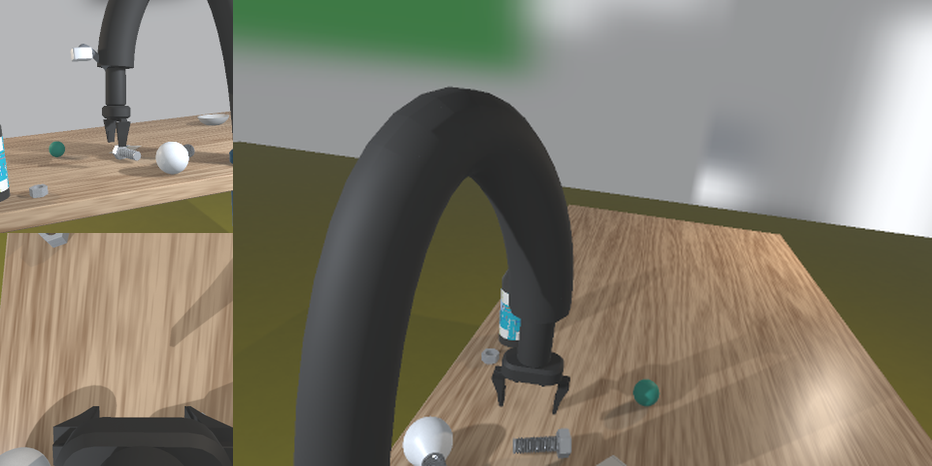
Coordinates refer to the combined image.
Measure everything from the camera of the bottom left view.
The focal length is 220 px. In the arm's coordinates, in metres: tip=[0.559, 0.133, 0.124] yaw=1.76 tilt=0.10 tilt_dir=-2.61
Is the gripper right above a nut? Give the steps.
Nut: pixel (56, 238)
Where the gripper would land: (143, 400)
Offset right in the image ≈ -0.081 m
Offset up in the image ≈ 0.157 m
Image right, in the arm's axes = (cos(yaw), sin(yaw)) = (cos(1.76), sin(1.76)) = (-0.188, 0.982)
Image up, in the arm's axes = (-sin(yaw), cos(yaw)) = (-0.982, -0.188)
Move = offset right × image right + offset up × image up = -0.081 × (-0.188, 0.982) + 0.157 × (-0.982, -0.188) = (-0.139, -0.109) m
New position = tip + move = (0.559, 0.133) + (-0.139, -0.109) = (0.420, 0.024) m
Distance to move = √((-0.139)² + (-0.109)²) = 0.177 m
Lined up (within 0.02 m)? 0.177 ≥ 0.02, so no
